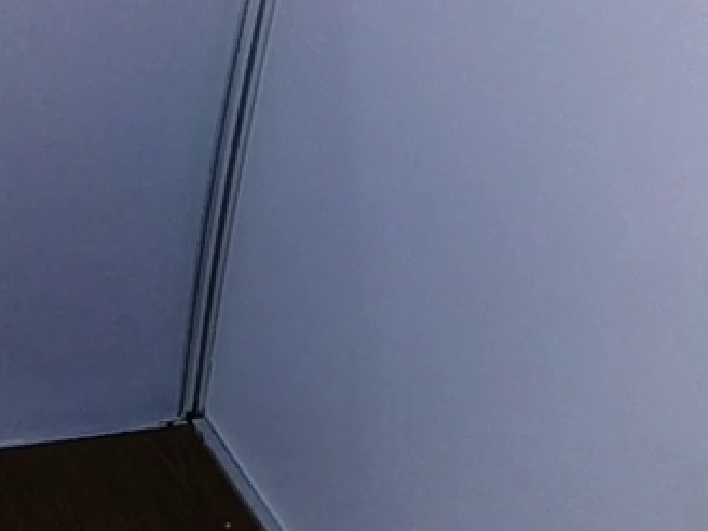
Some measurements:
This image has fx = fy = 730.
depth of pixel column 273, row 322
1. 1830 millimeters 2. 8774 millimeters 3. 836 millimeters 4. 4007 millimeters
-> 3. 836 millimeters
depth of pixel column 456, row 85
1. 5205 millimeters 2. 2503 millimeters 3. 579 millimeters 4. 1204 millimeters
-> 3. 579 millimeters
depth of pixel column 275, row 430
1. 1789 millimeters 2. 843 millimeters 3. 397 millimeters
-> 2. 843 millimeters
depth of pixel column 255, row 141
1. 863 millimeters 2. 546 millimeters 3. 345 millimeters
-> 1. 863 millimeters
depth of pixel column 441, row 339
1. 603 millimeters 2. 304 millimeters 3. 1194 millimeters
-> 1. 603 millimeters
depth of pixel column 365, row 37
1. 1319 millimeters 2. 677 millimeters
-> 2. 677 millimeters
Distance of pixel column 650, row 109 from the lens?
1. 431 millimeters 2. 241 millimeters 3. 135 millimeters
-> 1. 431 millimeters
Work out how far pixel column 255, row 141 is from pixel column 365, row 37.
1. 363 millimeters 2. 153 millimeters 3. 236 millimeters
-> 3. 236 millimeters
